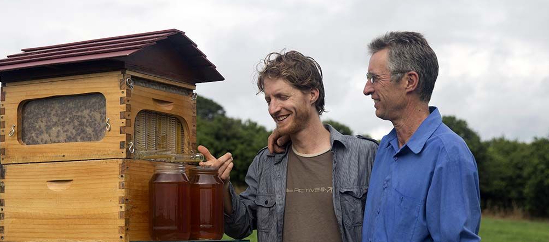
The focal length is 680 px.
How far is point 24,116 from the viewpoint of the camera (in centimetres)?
557

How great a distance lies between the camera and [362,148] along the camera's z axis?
17.7ft

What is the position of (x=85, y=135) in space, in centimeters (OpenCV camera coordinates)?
(-144, 11, 519)

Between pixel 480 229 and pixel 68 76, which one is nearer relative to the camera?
pixel 68 76

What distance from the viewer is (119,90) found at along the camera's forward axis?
4959mm

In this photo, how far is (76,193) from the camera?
5098 mm

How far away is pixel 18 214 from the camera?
5.42 m

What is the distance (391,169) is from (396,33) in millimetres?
929

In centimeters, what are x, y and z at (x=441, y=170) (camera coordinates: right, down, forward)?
(102, 30, 417)

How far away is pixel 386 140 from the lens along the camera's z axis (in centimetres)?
493

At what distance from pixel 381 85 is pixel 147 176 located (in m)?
1.88

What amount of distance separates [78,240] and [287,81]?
1.97 m

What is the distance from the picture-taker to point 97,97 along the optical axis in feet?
17.0

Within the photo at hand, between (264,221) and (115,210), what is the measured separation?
1.20 m

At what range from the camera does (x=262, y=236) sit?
17.9ft

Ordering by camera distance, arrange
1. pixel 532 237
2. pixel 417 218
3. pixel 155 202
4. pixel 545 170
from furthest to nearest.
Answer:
pixel 545 170 > pixel 532 237 > pixel 155 202 > pixel 417 218

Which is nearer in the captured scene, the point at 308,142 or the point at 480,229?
the point at 308,142

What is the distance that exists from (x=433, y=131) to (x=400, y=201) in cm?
50

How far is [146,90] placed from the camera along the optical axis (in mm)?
5271

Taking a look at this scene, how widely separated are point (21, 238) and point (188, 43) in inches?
80.1

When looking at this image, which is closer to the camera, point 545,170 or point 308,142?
point 308,142

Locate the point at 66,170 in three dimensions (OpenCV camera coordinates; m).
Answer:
(-1.57, 0.38, 5.17)

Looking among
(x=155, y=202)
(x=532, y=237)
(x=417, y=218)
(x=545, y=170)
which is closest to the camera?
(x=417, y=218)
